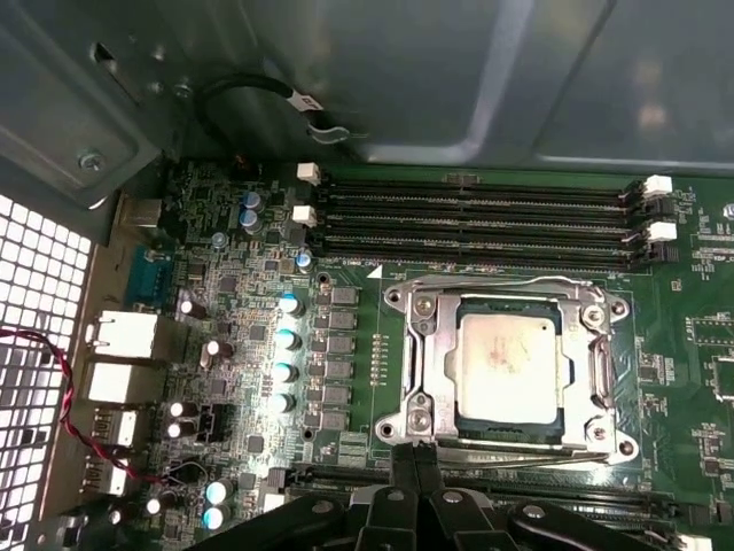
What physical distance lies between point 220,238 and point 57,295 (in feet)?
0.231

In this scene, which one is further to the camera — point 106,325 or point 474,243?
point 474,243

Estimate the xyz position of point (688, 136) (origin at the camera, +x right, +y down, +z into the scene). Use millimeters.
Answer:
(128, -59, 178)

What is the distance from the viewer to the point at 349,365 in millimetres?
187

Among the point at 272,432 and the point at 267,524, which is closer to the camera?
the point at 267,524

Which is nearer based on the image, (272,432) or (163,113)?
(163,113)

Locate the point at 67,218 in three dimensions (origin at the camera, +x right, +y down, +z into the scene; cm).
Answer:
(-10.6, -2.3, 16.0)

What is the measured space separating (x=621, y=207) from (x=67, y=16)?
209mm

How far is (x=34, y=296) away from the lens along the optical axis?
0.484ft

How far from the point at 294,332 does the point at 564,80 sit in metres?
0.141

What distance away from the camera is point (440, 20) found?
0.448 ft

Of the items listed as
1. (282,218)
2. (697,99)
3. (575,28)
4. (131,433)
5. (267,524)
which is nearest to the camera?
(267,524)

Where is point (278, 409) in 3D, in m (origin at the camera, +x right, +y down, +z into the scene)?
(-0.035, 0.051, 0.185)

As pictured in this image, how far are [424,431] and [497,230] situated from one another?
0.091m

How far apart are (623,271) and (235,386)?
17.3cm

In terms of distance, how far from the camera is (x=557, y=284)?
0.193 metres

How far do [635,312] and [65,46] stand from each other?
0.721 ft

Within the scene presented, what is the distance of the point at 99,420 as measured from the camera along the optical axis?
17.8cm

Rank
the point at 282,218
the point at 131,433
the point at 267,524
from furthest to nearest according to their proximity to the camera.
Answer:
the point at 282,218
the point at 131,433
the point at 267,524

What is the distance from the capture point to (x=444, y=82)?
0.163 metres

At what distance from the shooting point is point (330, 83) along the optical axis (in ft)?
0.551

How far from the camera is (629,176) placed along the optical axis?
0.666 ft

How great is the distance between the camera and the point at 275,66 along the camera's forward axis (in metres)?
0.160
